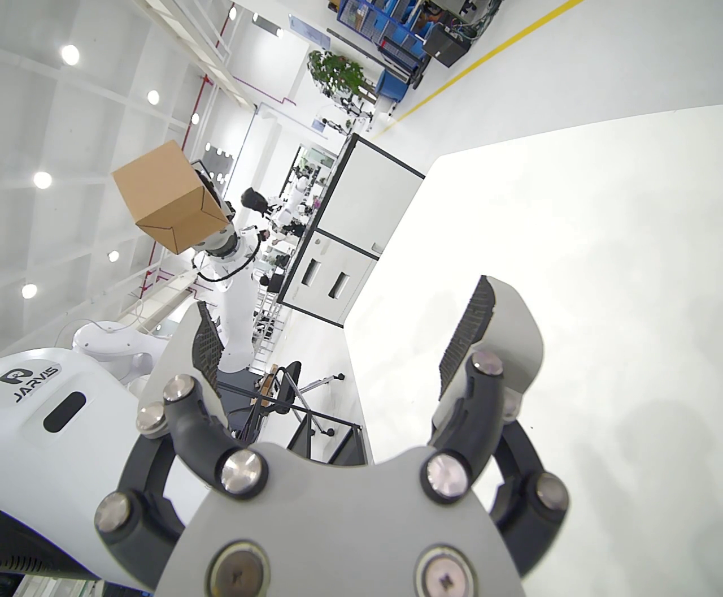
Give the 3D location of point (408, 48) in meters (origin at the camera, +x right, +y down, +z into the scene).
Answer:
(0.734, -3.143, 3.458)

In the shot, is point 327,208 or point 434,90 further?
point 434,90

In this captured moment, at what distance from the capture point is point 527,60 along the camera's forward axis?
64.18 inches

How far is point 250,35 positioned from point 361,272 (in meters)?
6.05

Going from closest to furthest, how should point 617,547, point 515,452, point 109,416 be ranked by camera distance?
point 515,452
point 617,547
point 109,416

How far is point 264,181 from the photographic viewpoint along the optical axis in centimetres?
576.2

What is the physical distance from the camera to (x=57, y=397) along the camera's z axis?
13.13 inches

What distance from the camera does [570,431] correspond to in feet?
0.73

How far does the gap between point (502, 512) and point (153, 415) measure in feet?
0.32

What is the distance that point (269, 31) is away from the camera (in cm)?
466.0

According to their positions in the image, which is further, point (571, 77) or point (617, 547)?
point (571, 77)

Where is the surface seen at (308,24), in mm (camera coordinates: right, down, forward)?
(-614, -3573, 3527)

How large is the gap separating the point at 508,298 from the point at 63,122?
193.42 inches

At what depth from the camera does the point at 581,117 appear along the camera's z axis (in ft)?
3.59

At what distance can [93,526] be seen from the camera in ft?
0.94

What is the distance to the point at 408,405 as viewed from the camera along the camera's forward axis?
1.441 ft

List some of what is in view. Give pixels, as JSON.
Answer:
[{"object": "white robot shell", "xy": [36, 379]}]

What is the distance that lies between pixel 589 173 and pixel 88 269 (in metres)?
5.89
